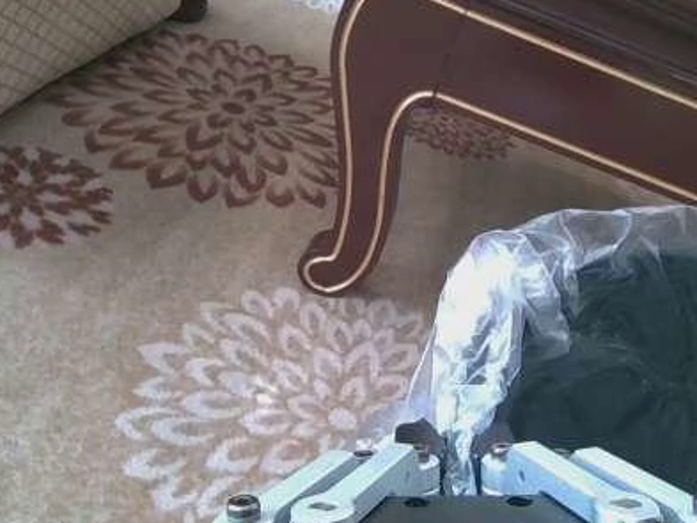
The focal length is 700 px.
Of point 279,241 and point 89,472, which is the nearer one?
point 89,472

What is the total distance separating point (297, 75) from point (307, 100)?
9.1 cm

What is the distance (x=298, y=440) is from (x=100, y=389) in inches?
7.92

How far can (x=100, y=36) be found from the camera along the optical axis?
3.597 feet

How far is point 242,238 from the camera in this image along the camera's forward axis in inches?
37.21

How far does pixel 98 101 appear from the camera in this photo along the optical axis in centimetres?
109.8

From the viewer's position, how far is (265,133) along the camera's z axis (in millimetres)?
1164

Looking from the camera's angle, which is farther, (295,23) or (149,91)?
(295,23)

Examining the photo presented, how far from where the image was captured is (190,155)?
1.059 meters

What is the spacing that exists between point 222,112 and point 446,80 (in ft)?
1.857

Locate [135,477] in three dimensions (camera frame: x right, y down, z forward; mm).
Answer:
(-191, 196, 645)

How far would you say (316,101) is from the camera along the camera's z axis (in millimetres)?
1299

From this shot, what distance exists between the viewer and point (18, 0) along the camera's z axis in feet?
2.845

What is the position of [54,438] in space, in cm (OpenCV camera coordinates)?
(-26.5, 16.1, 65.5)

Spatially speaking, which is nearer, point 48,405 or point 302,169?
point 48,405

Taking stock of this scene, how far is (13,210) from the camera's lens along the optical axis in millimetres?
868

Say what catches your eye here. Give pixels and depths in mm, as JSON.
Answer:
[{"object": "curved table leg", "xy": [371, 142], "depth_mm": 765}]

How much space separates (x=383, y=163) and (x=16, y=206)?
44.8 cm
